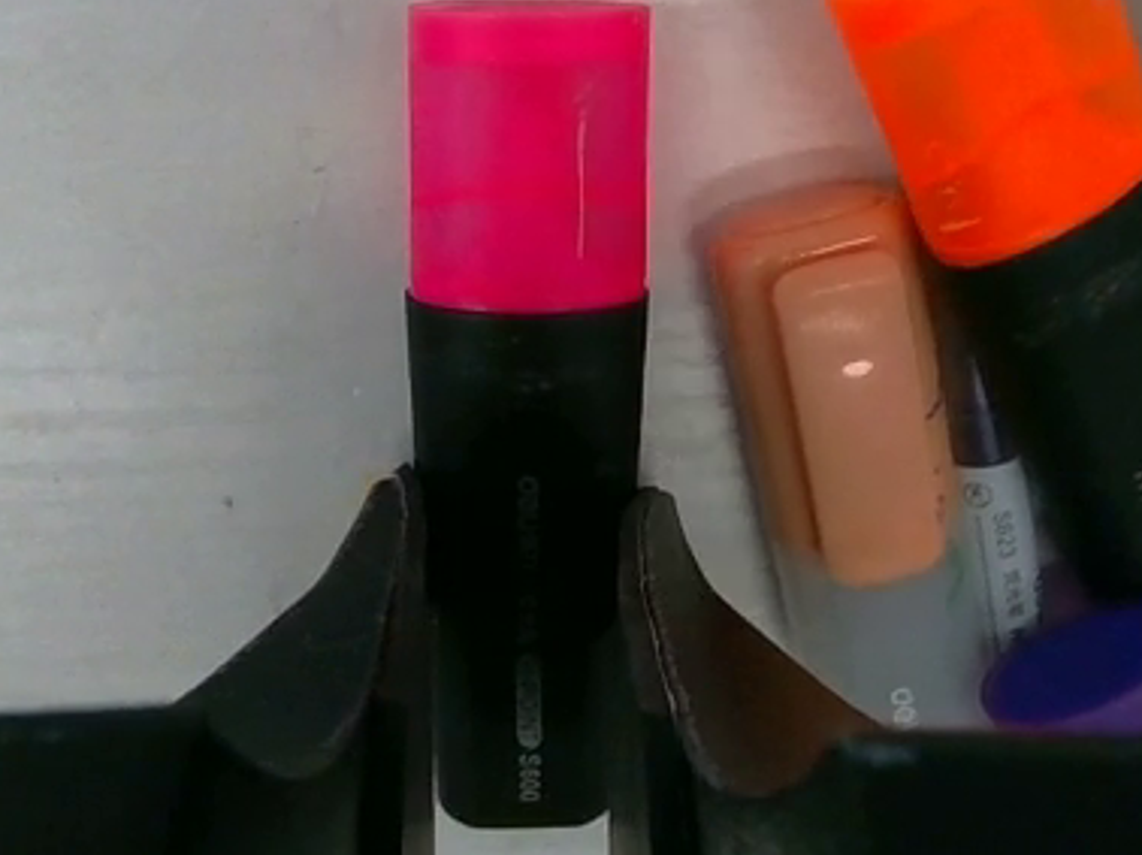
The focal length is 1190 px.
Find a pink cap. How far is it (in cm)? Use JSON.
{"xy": [527, 89], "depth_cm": 12.0}
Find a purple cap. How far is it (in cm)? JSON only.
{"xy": [1119, 672], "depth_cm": 14.1}
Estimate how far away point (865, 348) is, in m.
0.13
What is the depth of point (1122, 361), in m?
0.13
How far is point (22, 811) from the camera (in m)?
0.03
